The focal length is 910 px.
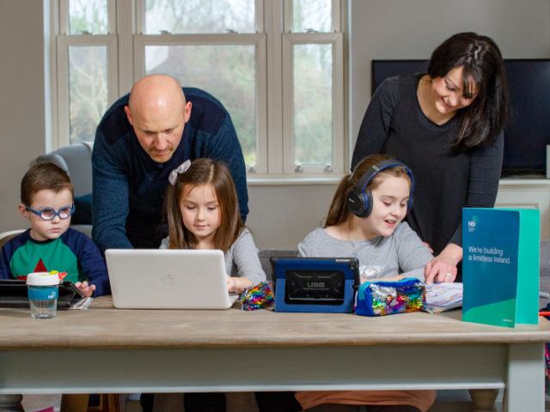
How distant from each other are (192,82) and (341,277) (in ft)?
14.2

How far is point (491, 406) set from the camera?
7.95 feet

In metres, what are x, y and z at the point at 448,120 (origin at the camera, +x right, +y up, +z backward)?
(0.50, 0.25, -2.66)

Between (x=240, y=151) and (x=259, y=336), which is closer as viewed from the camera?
(x=259, y=336)

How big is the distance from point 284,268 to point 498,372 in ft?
1.70

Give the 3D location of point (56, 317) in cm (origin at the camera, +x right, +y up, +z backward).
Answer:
(-49, -25, -205)

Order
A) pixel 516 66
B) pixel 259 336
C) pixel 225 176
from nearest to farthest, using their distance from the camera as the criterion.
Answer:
pixel 259 336, pixel 225 176, pixel 516 66

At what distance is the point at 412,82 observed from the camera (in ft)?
8.91

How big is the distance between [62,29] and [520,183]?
10.5 ft

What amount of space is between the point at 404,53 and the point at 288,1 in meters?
0.90

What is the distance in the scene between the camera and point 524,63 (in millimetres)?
5674

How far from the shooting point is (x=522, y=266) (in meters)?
1.90

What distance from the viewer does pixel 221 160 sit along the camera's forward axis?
266 centimetres

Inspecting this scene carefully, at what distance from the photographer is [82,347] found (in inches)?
72.9

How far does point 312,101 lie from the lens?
623 cm

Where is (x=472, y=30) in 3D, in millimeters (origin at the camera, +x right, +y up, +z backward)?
(1256, 1119, -5830)

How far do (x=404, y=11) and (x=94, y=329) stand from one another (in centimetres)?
439

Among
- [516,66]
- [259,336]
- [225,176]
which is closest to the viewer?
[259,336]

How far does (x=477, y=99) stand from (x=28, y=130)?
409cm

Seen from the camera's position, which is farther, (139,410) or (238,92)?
(238,92)

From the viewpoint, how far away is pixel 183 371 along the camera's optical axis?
1.88m

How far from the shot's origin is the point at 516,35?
587cm
